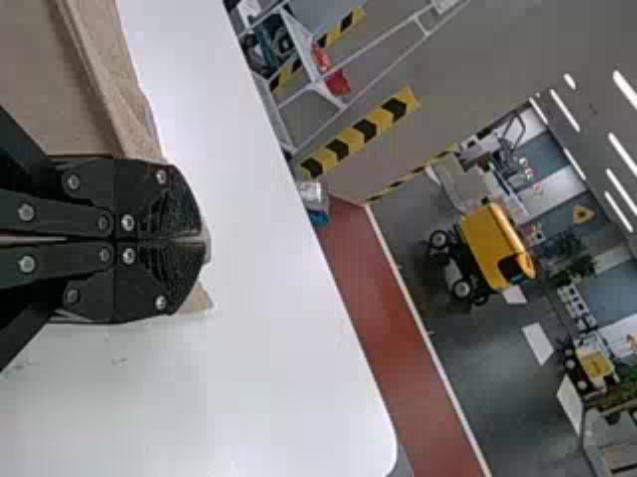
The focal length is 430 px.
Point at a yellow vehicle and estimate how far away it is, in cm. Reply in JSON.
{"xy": [480, 245], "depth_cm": 392.3}
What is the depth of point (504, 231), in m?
3.851
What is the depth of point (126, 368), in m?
0.243
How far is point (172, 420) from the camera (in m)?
0.248
